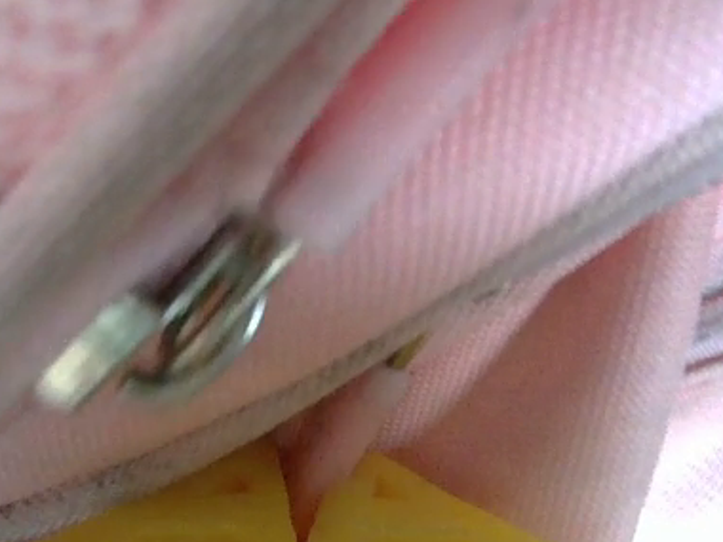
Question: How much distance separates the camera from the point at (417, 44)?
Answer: The point at (417, 44) sits about 4.9 centimetres away.

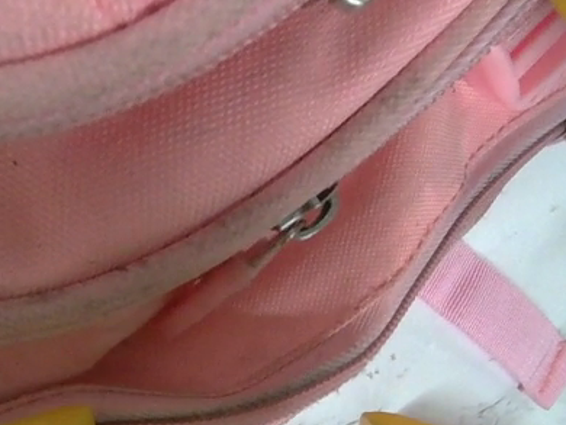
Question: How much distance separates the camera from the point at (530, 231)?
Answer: The point at (530, 231) sits about 22.0 centimetres away.

